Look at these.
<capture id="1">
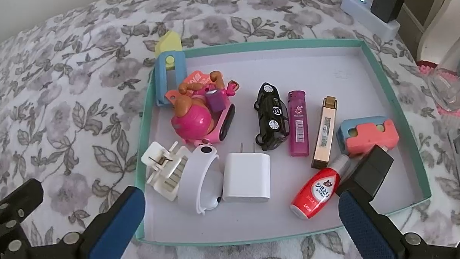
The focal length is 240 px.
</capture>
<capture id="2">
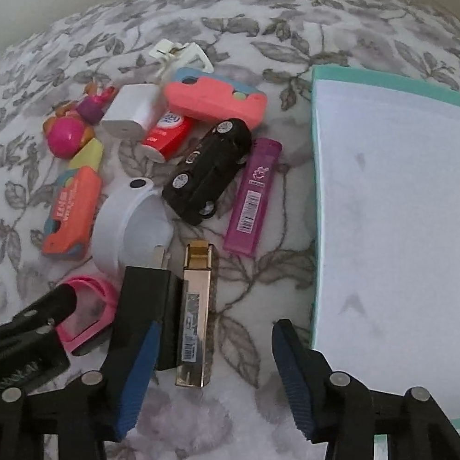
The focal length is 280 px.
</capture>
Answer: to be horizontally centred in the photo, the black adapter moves right.
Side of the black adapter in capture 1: right.
